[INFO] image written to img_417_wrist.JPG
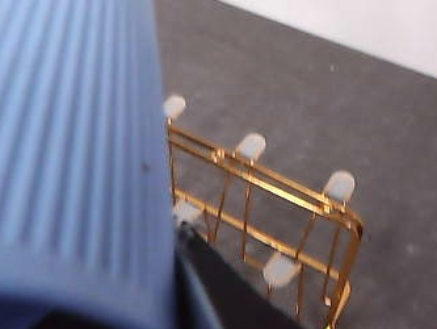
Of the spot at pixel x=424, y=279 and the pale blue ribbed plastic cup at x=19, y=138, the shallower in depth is the pale blue ribbed plastic cup at x=19, y=138.
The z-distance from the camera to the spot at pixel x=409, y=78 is 782mm.
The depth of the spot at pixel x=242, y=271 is 583mm.
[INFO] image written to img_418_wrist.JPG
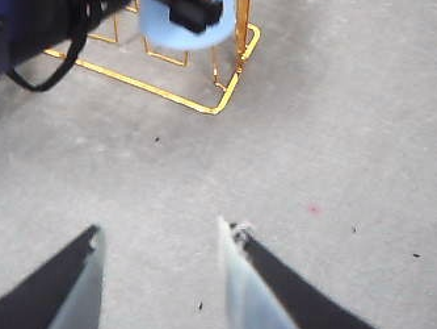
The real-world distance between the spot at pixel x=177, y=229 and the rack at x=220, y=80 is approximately 168mm.
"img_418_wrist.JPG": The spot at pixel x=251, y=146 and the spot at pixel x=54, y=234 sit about 196mm from each other.
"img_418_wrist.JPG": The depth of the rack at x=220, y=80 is 597mm.
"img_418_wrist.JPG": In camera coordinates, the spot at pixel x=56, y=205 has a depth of 517mm.
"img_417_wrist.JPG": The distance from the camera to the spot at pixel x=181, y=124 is 708mm.
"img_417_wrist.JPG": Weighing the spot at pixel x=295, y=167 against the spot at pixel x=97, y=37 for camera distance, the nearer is the spot at pixel x=97, y=37.
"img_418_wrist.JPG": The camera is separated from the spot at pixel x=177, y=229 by 514mm.
